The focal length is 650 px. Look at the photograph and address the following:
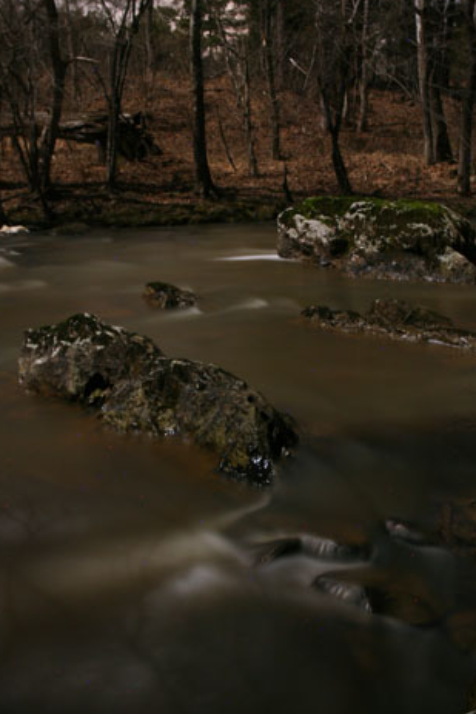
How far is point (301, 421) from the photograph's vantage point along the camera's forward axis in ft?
16.0

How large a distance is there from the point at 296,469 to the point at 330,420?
34.4 inches

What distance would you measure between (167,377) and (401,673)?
8.23 ft

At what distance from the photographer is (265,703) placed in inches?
97.2

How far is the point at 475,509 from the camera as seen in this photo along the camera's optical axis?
3586 millimetres

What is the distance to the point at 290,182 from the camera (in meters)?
20.4

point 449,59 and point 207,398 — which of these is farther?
point 449,59

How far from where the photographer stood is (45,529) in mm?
3538

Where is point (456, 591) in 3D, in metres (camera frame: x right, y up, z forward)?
(1.00, -1.07, 2.99)

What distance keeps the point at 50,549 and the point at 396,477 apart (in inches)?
80.5

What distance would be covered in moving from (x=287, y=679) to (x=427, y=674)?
1.80 feet

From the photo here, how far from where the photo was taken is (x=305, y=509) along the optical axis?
3720 millimetres

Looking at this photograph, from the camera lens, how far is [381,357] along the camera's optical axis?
6.22 meters

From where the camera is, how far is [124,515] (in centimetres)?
366

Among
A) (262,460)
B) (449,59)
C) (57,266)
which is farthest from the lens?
(449,59)

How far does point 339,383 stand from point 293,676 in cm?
322

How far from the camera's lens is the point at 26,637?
2813mm

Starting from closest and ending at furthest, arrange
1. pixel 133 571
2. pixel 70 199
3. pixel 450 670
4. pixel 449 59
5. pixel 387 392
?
pixel 450 670
pixel 133 571
pixel 387 392
pixel 70 199
pixel 449 59

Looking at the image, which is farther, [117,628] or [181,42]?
[181,42]

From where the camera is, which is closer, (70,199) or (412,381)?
(412,381)

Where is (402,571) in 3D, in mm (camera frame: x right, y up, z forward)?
(796, -1033, 3156)

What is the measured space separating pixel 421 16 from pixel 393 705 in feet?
66.1

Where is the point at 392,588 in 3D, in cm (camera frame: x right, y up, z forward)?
(72, -108, 305)
